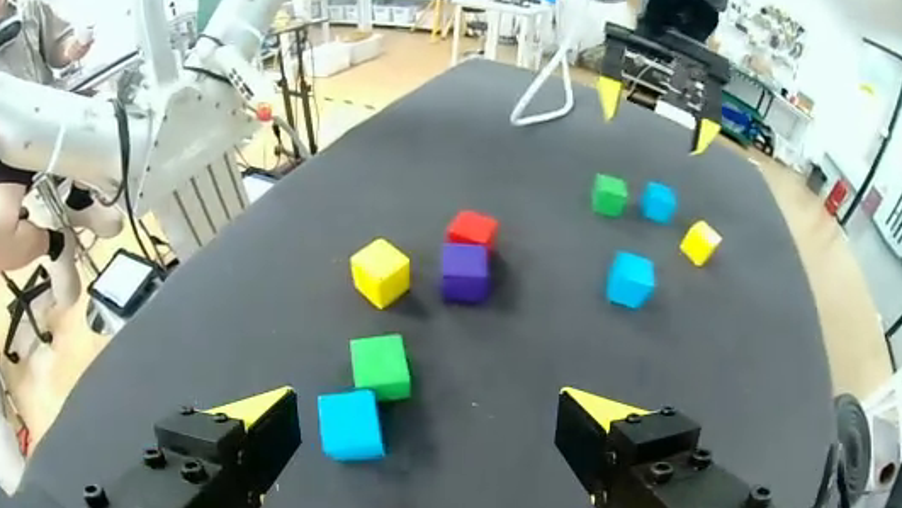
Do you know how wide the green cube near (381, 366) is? ~3.2 centimeters.
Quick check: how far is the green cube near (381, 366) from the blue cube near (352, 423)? ~3.7 centimeters.
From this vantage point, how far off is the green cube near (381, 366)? ~19.1 centimeters.
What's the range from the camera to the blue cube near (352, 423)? ~16.7 centimeters.
